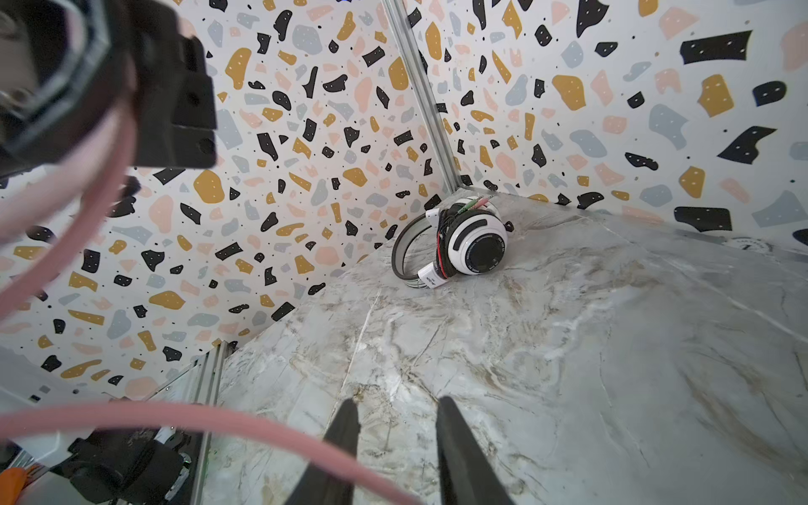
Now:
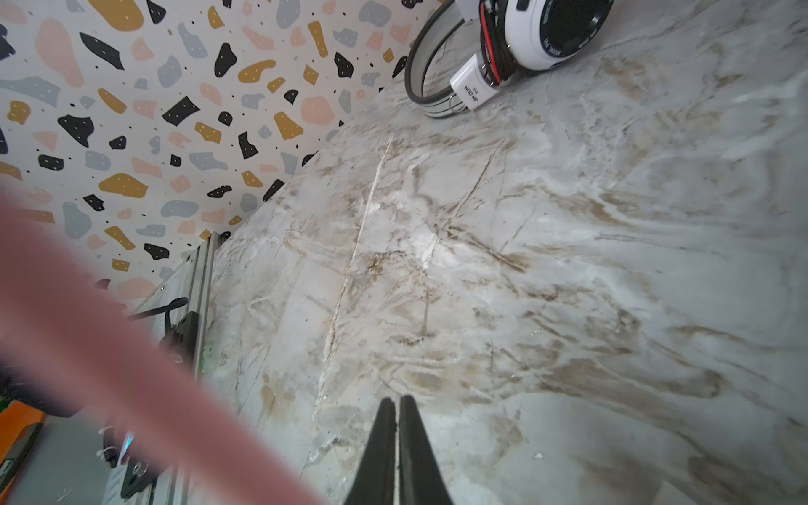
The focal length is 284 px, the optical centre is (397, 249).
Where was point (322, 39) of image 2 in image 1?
[338, 213]
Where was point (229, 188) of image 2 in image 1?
[247, 306]
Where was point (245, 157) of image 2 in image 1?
[266, 284]
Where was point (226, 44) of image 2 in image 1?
[273, 213]
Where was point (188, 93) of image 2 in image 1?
[238, 240]
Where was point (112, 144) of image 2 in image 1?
[172, 270]
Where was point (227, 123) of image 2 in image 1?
[260, 260]
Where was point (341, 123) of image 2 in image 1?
[343, 264]
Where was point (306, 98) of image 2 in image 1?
[321, 247]
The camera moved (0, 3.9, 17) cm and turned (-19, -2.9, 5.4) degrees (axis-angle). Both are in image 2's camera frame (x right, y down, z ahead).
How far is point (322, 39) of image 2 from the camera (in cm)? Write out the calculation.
Same point in image 1: (338, 213)
Lens distortion: small, but non-square pixels can throw off triangulation
Depth by eye ≈ 50.8 cm
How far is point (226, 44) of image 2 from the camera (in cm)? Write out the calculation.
Same point in image 1: (273, 213)
Lens distortion: small, but non-square pixels can throw off triangulation
Depth by eye ≈ 46.2 cm
